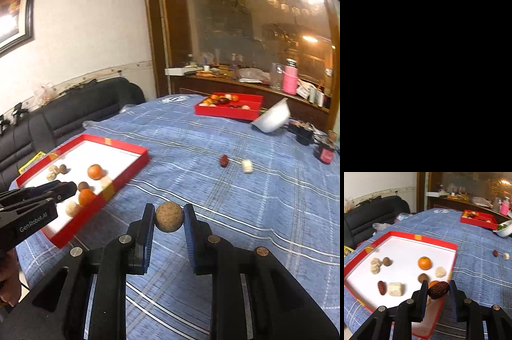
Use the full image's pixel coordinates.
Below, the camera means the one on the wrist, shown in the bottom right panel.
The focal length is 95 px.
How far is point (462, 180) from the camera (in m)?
0.831
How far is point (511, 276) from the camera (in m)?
0.236
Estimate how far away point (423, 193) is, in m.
1.224
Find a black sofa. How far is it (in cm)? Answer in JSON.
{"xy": [359, 224], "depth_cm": 74.6}
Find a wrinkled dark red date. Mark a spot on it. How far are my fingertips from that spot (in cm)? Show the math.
Where the fingertips would meet: at (436, 283), depth ~ 13.1 cm
Wrinkled dark red date: at (438, 290), depth ~ 11.0 cm
Forward = object depth - fingertip depth = 11.0 - 13.1 = -2.1 cm
Right of the fingertips ~ 0.3 cm
Down from the fingertips ~ 0.3 cm
Straight-line distance = sqrt(forward**2 + right**2 + down**2) = sqrt((-2.1)**2 + 0.3**2 + 0.3**2) = 2.1 cm
